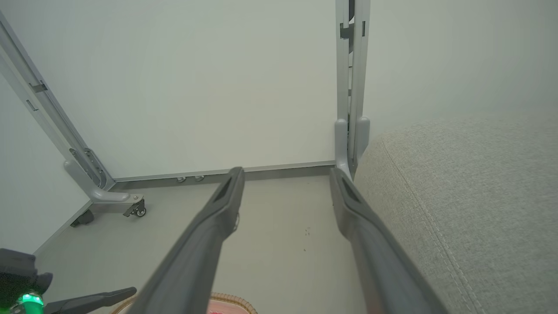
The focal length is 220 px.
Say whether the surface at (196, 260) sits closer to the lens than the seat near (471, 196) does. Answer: Yes.
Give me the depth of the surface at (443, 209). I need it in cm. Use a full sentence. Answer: From the viewpoint of this photo, the surface at (443, 209) is 23.0 cm away.
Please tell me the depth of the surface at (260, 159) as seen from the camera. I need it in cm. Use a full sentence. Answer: In this image, the depth of the surface at (260, 159) is roughly 78.5 cm.
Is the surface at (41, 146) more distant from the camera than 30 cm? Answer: Yes.
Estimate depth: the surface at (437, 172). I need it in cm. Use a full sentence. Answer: The surface at (437, 172) has a depth from the camera of 26.8 cm.
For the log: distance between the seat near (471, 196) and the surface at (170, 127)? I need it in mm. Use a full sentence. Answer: Taking depth into account, the seat near (471, 196) and the surface at (170, 127) are 792 mm apart.
